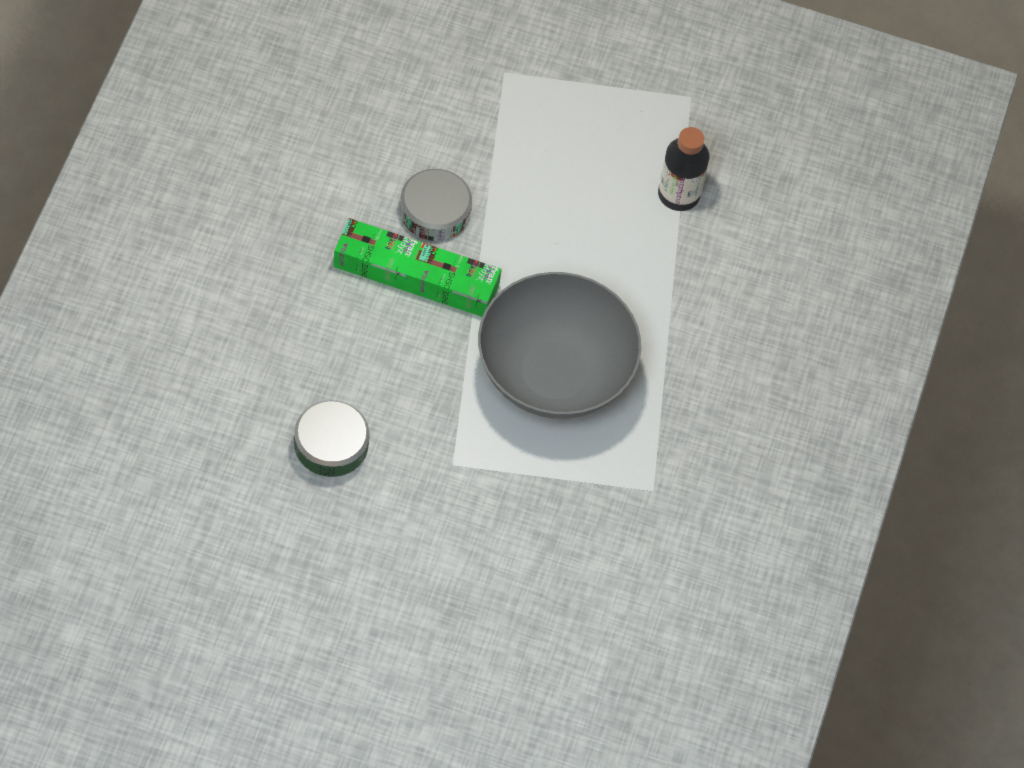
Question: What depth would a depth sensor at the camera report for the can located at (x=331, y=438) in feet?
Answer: 12.1 feet

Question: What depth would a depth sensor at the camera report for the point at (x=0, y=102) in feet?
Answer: 15.8 feet

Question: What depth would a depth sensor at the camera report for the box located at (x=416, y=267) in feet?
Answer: 12.4 feet

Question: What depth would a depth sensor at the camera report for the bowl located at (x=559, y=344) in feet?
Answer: 12.4 feet

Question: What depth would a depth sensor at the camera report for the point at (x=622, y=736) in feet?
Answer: 11.7 feet

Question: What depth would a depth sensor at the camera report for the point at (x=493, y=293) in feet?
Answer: 12.5 feet

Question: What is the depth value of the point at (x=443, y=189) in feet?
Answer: 12.6 feet

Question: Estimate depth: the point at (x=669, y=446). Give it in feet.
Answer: 12.3 feet

